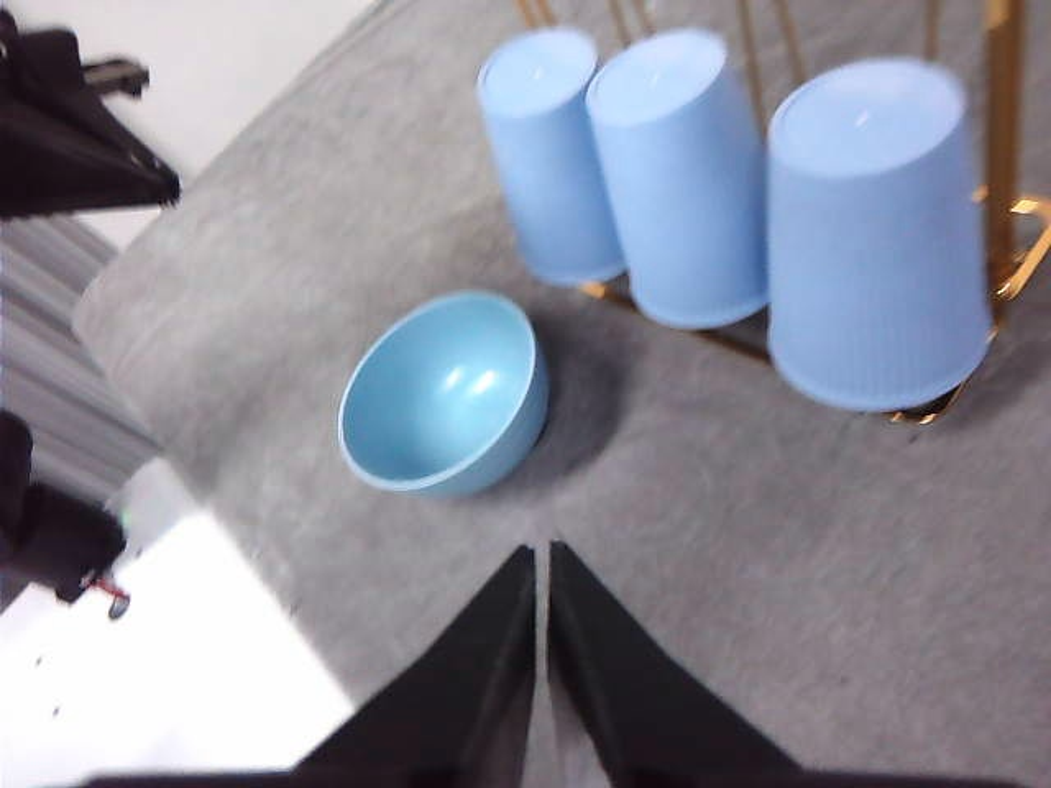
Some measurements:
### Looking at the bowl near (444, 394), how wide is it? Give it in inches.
4.6 inches

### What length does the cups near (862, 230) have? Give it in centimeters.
12.7 centimeters

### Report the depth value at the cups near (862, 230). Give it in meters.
0.236 meters

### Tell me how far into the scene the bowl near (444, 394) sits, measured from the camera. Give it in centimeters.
43.6 centimeters

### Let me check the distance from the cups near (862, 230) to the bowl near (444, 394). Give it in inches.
10.3 inches

